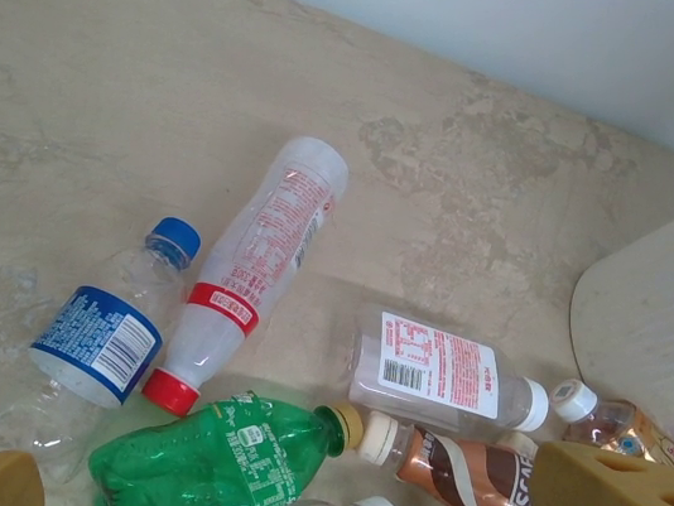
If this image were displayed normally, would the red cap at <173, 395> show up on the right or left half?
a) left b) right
a) left

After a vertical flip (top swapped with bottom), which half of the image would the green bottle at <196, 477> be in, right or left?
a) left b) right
a) left

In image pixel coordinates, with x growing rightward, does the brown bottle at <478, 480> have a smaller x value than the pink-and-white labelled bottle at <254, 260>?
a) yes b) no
b) no

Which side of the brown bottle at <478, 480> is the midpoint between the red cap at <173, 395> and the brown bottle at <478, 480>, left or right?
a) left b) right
a) left

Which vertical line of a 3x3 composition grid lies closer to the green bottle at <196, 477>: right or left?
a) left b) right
a) left

